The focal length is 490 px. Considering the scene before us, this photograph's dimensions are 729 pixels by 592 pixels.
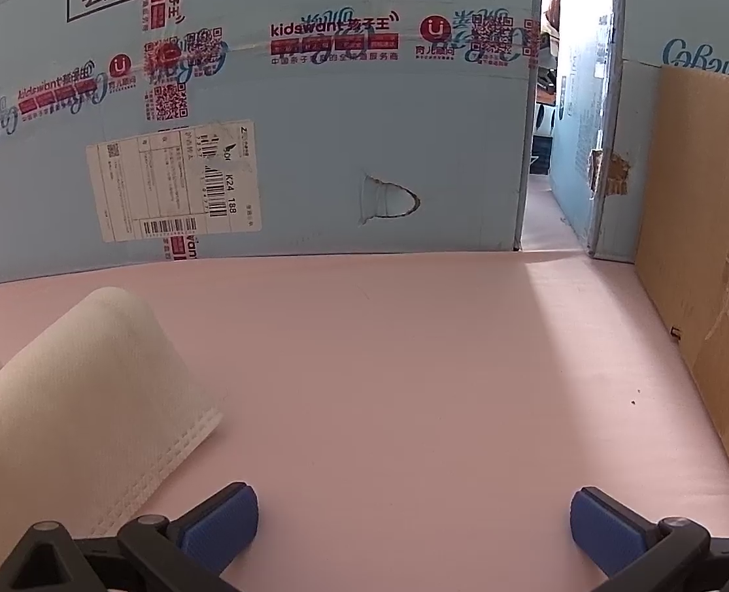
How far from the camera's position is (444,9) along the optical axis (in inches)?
9.81

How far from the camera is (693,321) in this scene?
19.8cm

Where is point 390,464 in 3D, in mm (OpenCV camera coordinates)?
(9, 59, 165)

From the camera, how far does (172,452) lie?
0.152 meters

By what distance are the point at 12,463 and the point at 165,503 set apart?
0.177ft

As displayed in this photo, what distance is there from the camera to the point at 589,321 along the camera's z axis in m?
0.242

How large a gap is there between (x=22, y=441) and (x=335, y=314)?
6.61 inches

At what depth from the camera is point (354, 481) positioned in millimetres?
159

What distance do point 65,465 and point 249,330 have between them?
0.425ft

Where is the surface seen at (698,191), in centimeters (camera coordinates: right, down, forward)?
(15.9, -5.8, 19.5)

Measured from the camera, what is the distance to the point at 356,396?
19.9cm

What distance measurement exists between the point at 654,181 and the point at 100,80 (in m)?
0.366

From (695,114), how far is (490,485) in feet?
0.667

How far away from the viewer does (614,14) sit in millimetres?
237

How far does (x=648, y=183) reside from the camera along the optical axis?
270 millimetres

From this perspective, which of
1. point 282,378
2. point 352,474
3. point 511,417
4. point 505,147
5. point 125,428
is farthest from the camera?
point 505,147

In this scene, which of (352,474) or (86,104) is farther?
(86,104)

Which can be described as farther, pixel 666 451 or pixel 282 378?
pixel 282 378

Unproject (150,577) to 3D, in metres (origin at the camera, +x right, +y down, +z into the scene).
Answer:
(-0.037, 0.045, 0.066)

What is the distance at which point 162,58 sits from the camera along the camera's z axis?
0.893 feet

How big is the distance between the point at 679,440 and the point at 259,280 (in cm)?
24.4

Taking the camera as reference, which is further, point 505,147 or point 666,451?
point 505,147

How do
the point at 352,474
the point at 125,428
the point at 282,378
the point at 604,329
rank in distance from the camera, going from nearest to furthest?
the point at 125,428 < the point at 352,474 < the point at 282,378 < the point at 604,329
